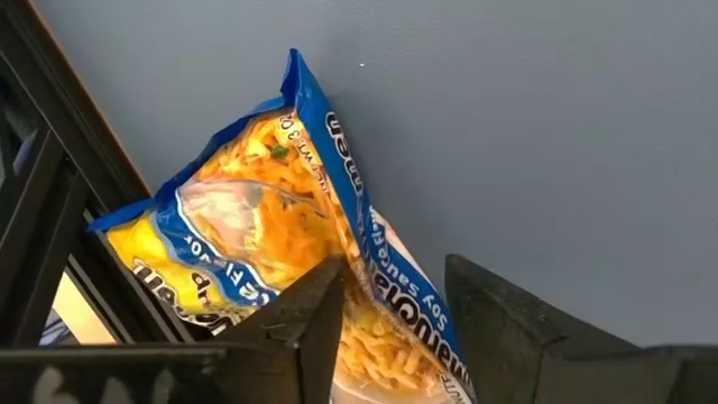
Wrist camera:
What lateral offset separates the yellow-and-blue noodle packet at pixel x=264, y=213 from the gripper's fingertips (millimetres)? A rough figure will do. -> It comes to 38 millimeters to the left.
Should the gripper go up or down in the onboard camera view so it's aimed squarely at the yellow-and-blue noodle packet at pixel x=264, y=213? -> Shift up.
